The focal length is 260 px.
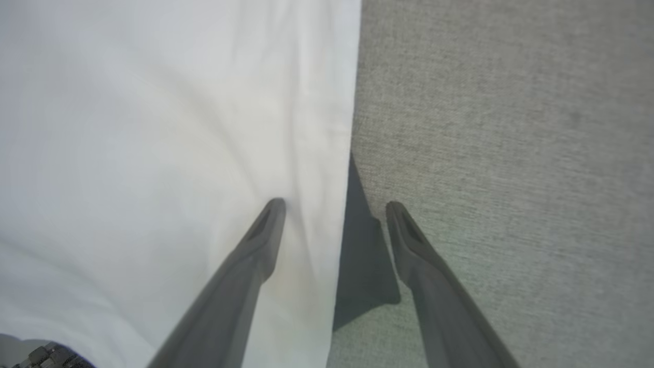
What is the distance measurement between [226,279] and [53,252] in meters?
0.131

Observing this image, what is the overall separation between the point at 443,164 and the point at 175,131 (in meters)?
0.126

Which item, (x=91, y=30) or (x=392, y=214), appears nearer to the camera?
(x=392, y=214)

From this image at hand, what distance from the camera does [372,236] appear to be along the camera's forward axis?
0.371ft

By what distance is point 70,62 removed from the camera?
0.127 metres

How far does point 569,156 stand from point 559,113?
0.018m

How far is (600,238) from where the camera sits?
0.104m

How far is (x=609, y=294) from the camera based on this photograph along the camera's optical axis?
0.105 meters

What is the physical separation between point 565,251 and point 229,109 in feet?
0.525

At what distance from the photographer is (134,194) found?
0.127 meters

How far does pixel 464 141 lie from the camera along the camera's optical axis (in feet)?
0.356

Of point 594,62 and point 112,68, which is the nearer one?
point 594,62

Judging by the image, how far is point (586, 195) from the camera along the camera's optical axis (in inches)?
4.10

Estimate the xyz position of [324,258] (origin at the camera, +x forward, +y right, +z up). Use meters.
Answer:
(0.117, -0.001, -0.034)

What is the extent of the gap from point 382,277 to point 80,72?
0.183 m

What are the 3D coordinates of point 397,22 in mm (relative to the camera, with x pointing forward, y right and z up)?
(112, 31, 71)

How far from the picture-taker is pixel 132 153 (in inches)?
4.98

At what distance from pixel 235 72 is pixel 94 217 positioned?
0.104 meters

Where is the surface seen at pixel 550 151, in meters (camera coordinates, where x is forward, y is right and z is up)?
(0.105, 0.093, 0.014)

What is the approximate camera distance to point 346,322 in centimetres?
11.7

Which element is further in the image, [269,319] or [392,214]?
[269,319]
